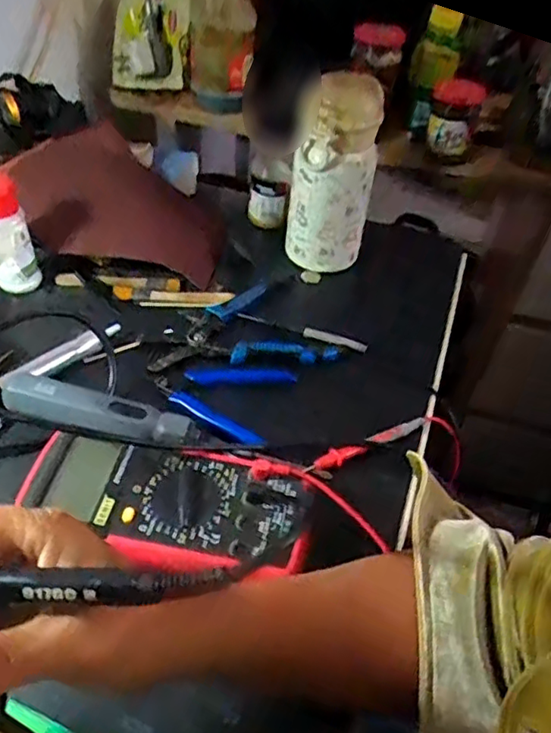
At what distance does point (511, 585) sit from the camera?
322 mm

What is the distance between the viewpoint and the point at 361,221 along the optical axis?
592mm

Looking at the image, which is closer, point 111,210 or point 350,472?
point 350,472

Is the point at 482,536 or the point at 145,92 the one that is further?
the point at 145,92

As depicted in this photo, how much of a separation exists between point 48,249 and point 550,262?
0.79 m

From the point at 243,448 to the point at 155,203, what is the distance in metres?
0.36

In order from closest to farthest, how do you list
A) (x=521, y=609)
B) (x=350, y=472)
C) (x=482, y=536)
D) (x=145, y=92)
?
(x=521, y=609) < (x=482, y=536) < (x=350, y=472) < (x=145, y=92)

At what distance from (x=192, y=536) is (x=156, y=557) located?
0.03 meters

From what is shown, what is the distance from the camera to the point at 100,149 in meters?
0.65

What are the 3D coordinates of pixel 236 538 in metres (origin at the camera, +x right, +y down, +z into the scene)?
(-0.024, 0.109, 0.380)

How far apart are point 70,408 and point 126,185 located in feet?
1.08

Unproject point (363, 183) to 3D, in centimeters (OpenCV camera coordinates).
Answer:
(8.4, -17.4, 58.1)

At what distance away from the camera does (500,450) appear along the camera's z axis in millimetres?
1248

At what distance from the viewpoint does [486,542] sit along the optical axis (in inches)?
13.60

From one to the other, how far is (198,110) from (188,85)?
0.125 feet

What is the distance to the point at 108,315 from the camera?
0.55 metres

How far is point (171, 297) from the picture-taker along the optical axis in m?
0.59

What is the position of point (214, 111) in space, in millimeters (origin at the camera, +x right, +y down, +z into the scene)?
(-94, -390, 932)

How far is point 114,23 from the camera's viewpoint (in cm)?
89.9

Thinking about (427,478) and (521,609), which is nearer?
(521,609)

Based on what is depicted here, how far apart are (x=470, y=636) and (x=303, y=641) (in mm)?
86

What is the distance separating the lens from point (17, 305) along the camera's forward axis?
0.57 metres

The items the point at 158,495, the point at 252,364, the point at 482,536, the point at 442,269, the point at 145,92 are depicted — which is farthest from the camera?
the point at 145,92
